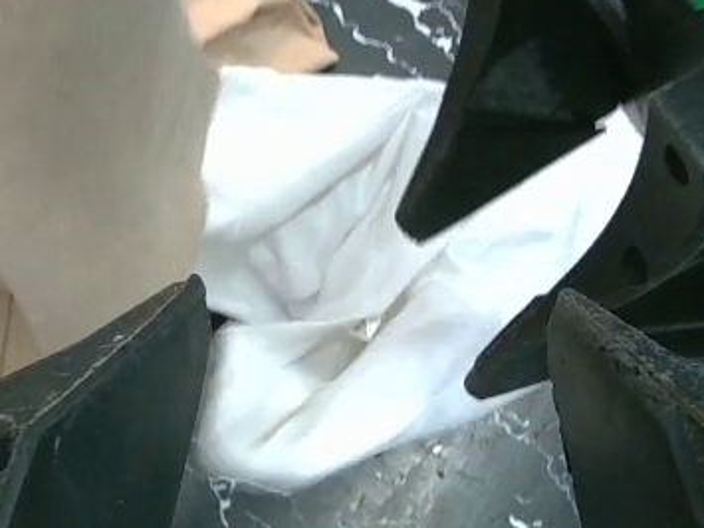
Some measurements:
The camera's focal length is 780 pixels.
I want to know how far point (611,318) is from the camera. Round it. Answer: 5 inches.
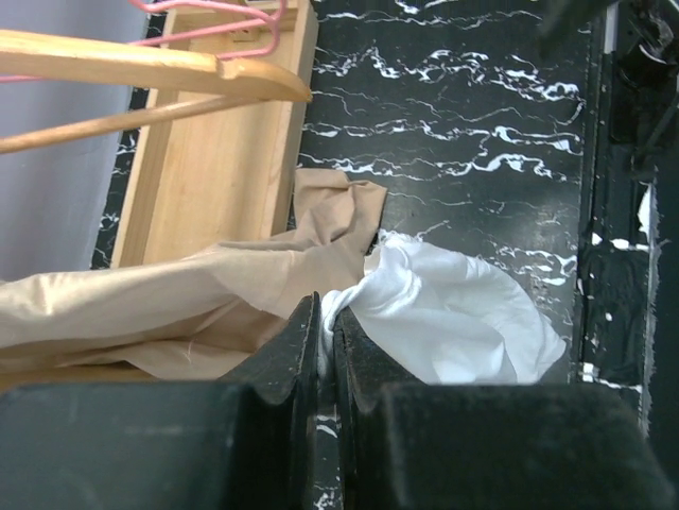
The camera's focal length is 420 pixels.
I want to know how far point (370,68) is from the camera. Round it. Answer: 24 inches.
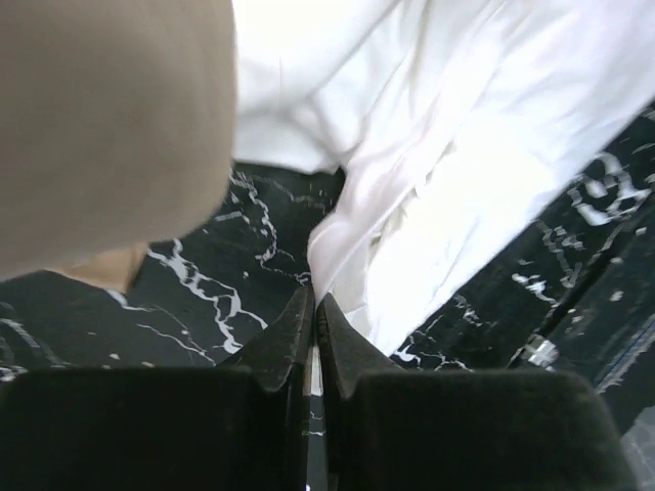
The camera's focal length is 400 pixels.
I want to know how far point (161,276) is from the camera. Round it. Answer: 11 inches.
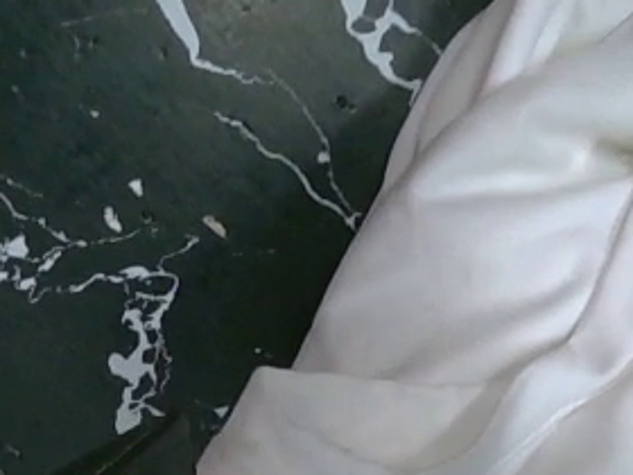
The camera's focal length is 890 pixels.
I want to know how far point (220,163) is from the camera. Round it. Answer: 10 inches.
